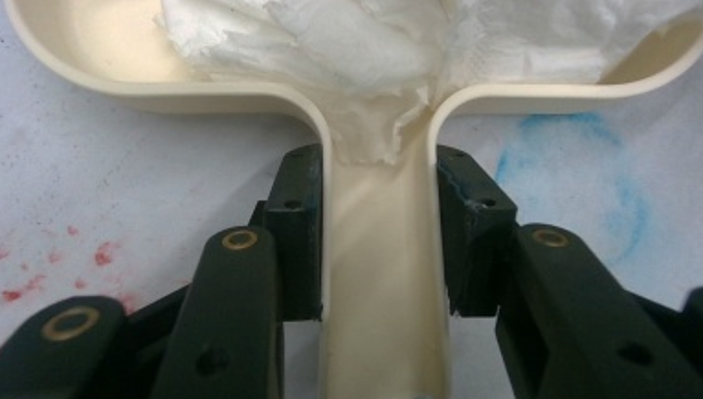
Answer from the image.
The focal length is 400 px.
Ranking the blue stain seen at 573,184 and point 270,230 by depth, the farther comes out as the blue stain seen at 573,184.
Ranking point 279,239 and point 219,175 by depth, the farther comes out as point 219,175.
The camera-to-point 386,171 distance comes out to 99 mm.
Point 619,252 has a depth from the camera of 112 mm.
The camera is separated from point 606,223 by 113 mm.
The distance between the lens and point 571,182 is 114 mm.
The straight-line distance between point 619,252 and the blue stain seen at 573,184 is 23 mm.
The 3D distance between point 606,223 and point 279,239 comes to 95 mm.
